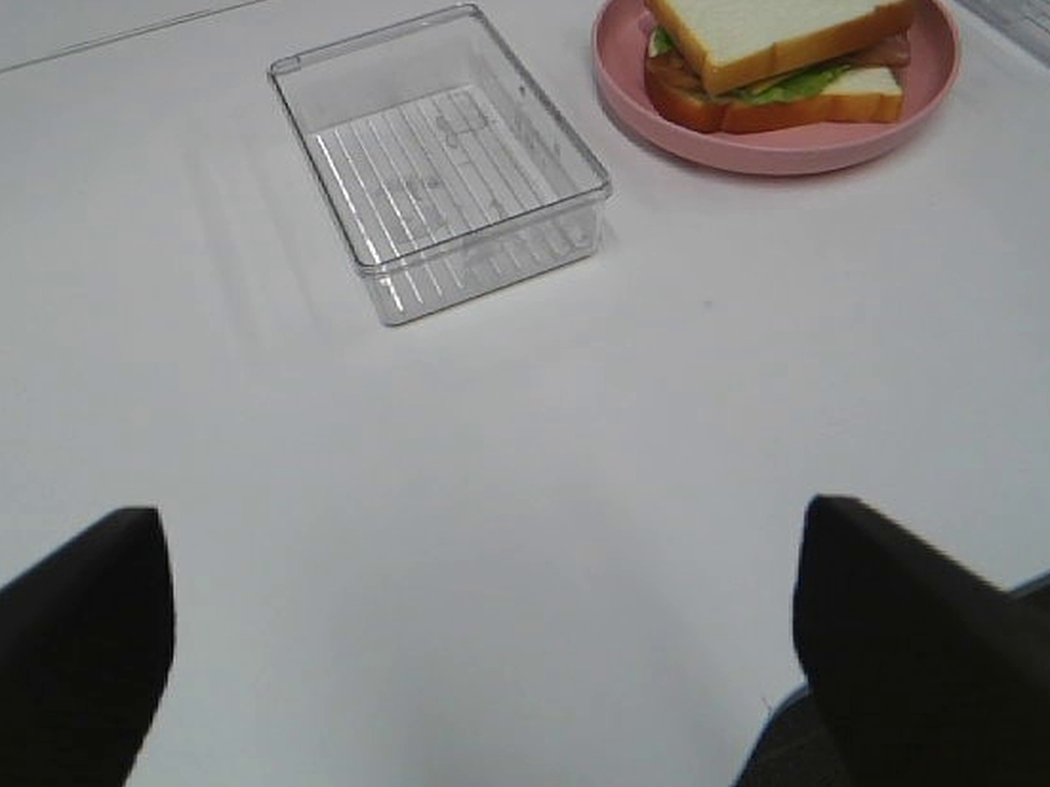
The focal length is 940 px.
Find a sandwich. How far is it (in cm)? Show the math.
Location: (774, 37)
Edge pixels: (646, 44), (905, 30)
Apparent size = sqrt((905 - 646)**2 + (44 - 30)**2) = 259 px
True size ~ 14.3 cm
Depth = focal length * true size / apparent size = 940 * 14.3 / 259 = 51.9 cm
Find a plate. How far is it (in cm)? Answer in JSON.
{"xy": [816, 147], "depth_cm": 49.9}
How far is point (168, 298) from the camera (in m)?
0.50
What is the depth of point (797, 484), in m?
0.40
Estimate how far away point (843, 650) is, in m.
0.11
